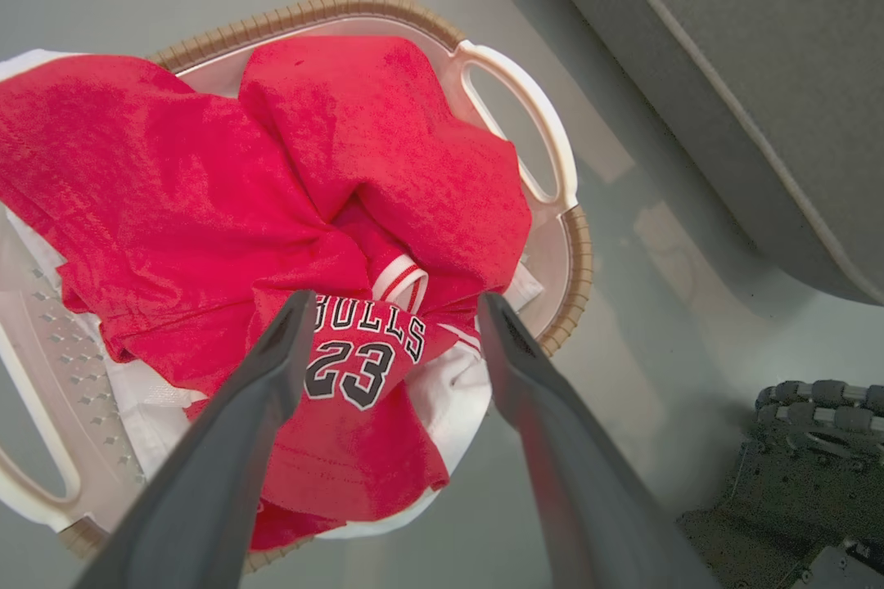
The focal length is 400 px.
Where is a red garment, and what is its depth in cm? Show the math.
Location: (211, 203)
Edge pixels: (116, 359), (446, 104)
Apparent size = √((446 − 116)² + (359 − 104)²) = 417 px
Actual size ≈ 22.8 cm
Depth = focal length × actual size / apparent size = 400 × 22.8 / 417 = 21.9 cm
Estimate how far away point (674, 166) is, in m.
0.435
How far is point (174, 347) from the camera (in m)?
0.208
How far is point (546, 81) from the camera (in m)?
0.424
